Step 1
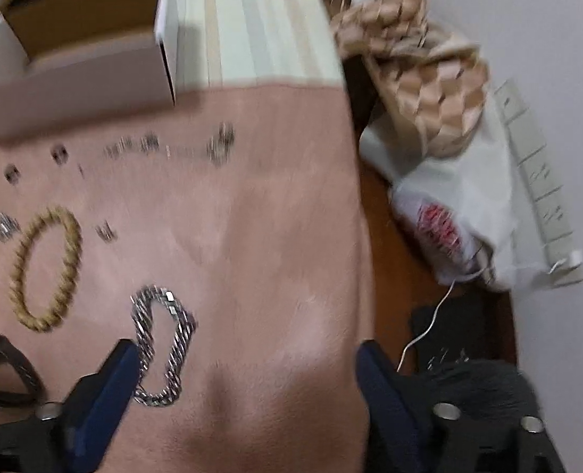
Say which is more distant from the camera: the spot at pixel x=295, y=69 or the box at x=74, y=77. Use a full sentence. Of the spot at pixel x=295, y=69 and the box at x=74, y=77, the one sitting further away is the spot at pixel x=295, y=69.
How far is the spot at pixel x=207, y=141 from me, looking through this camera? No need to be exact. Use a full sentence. The scene depth at the spot at pixel x=207, y=141 is 230 mm.
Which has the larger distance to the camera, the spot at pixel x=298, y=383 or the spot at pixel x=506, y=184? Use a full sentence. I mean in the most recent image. Of the spot at pixel x=298, y=383 and the spot at pixel x=506, y=184, the camera is farther from the spot at pixel x=506, y=184.
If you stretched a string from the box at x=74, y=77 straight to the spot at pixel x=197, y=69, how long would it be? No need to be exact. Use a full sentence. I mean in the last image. distance from the box at x=74, y=77 to the spot at pixel x=197, y=69 is roughly 109 mm
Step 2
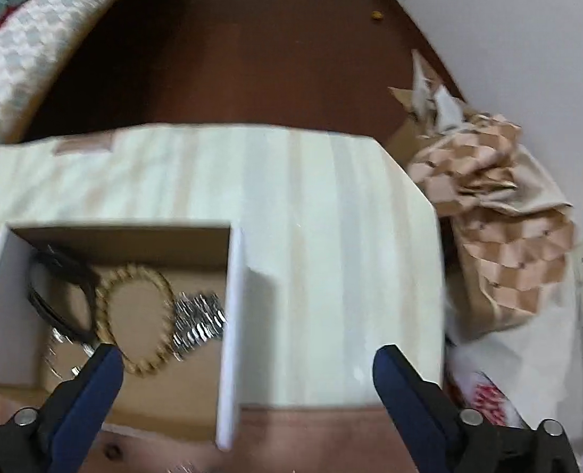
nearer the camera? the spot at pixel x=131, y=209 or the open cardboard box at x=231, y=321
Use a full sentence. Checking the spot at pixel x=131, y=209 against the open cardboard box at x=231, y=321, the one with less depth is the open cardboard box at x=231, y=321.
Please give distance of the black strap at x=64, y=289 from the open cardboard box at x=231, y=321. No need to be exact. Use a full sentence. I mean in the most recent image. The open cardboard box at x=231, y=321 lies at a distance from the black strap at x=64, y=289 of about 169 mm.
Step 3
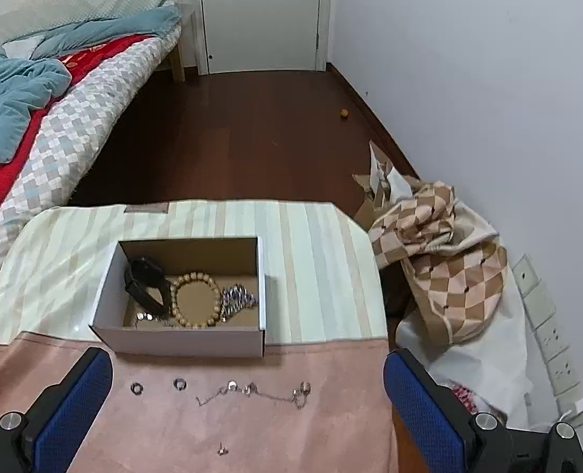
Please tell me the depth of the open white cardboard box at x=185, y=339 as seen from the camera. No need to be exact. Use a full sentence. The distance between the lens and the open white cardboard box at x=185, y=339 is 300 mm.
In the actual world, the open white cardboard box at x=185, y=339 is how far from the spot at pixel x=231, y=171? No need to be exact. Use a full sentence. In the real scene, the open white cardboard box at x=185, y=339 and the spot at pixel x=231, y=171 are separated by 1077 mm, point to point.
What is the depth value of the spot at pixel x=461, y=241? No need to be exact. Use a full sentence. Along the camera's viewing axis, the spot at pixel x=461, y=241 is 730 mm out.
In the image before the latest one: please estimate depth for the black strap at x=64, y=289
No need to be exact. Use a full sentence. The depth of the black strap at x=64, y=289 is 220 mm.
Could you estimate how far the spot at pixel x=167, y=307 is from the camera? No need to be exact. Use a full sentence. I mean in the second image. From the lens, the spot at pixel x=167, y=307 is about 218 mm away.
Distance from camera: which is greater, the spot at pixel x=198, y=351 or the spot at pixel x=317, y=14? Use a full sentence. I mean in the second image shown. Ranking the spot at pixel x=198, y=351 and the spot at pixel x=317, y=14 by depth, the farther comes out as the spot at pixel x=317, y=14.
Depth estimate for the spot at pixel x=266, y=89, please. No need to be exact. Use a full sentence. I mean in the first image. The distance between the lens and the spot at pixel x=266, y=89 is 252 mm.
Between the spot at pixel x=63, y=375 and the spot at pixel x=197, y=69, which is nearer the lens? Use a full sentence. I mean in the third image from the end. In the comparison between the spot at pixel x=197, y=69 and the spot at pixel x=63, y=375, the closer to the camera is the spot at pixel x=63, y=375.
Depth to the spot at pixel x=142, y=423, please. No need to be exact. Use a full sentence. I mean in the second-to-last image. The estimated depth of the spot at pixel x=142, y=423 from the camera is 151 mm.
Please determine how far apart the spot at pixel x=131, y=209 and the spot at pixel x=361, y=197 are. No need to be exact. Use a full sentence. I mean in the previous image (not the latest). As the crow flies, the spot at pixel x=131, y=209 to the spot at pixel x=361, y=197 is 194 mm.
